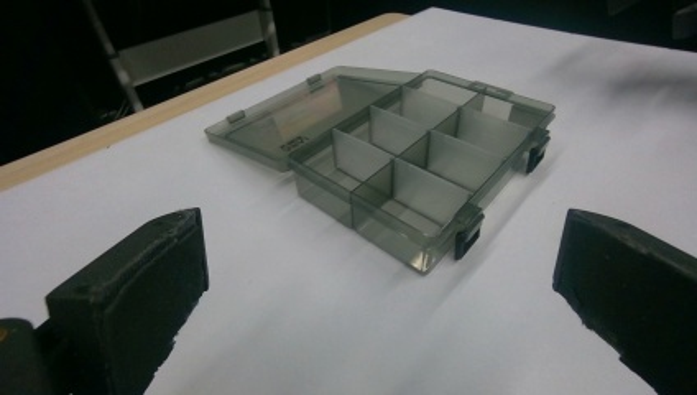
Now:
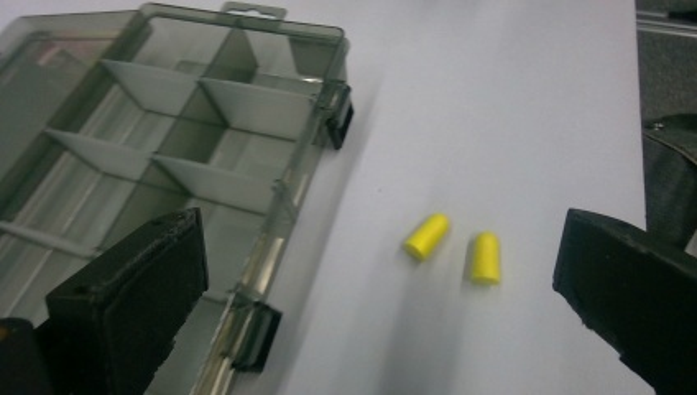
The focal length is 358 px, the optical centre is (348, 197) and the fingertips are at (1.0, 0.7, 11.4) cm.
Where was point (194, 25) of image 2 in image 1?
[454, 88]
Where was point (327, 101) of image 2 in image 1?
[537, 137]
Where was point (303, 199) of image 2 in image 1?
[491, 201]
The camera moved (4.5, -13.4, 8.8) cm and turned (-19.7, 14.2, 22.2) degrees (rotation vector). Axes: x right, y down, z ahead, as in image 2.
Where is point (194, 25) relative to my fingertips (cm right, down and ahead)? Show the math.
Same point in image 1: (454, 88)
Lens distortion: small
With the camera's turn undone = (454, 88) rotated by (19.7, -14.2, -22.2) degrees = (292, -83)
Disparity in y = -83 - 25 = -108 px
Pixels from centre = -83 - 197 = -280 px
Depth = (focal length * move down - pixels from centre * move ahead) / disparity = (358 * (-13.4) - (-280) * 8.8) / (-108) = (-4797.2 - (-2464)) / (-108) = -2333.2 / (-108) = 21.6 cm
Right of the camera = (x - centre x) * depth / focal length = (194 - 348) * 21.6 / 358 = -9.3 cm
Down from the camera = (y - centre y) * depth / focal length = (25 - 197) * 21.6 / 358 = -10.4 cm
Offset = (right, down, depth) - fingertips = (-9.3, -10.4, 21.6) - (1.0, 0.7, 11.4) = (-10.3, -11.1, 10.2) cm
Between the fingers? no
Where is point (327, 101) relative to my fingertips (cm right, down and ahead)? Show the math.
Same point in image 1: (537, 137)
Lens distortion: small
With the camera's turn undone = (537, 137) rotated by (19.7, -14.2, -22.2) degrees = (394, -47)
Disparity in y = -47 - 101 = -148 px
Pixels from centre = -47 - 197 = -244 px
Depth = (focal length * move down - pixels from centre * move ahead) / disparity = (358 * (-13.4) - (-244) * 8.8) / (-148) = (-4797.2 - (-2147.2)) / (-148) = -2650 / (-148) = 17.9 cm
Right of the camera = (x - centre x) * depth / focal length = (327 - 348) * 17.9 / 358 = -1.1 cm
Down from the camera = (y - centre y) * depth / focal length = (101 - 197) * 17.9 / 358 = -4.8 cm
Offset = (right, down, depth) - fingertips = (-1.1, -4.8, 17.9) - (1.0, 0.7, 11.4) = (-2.1, -5.5, 6.5) cm
Between the fingers? no
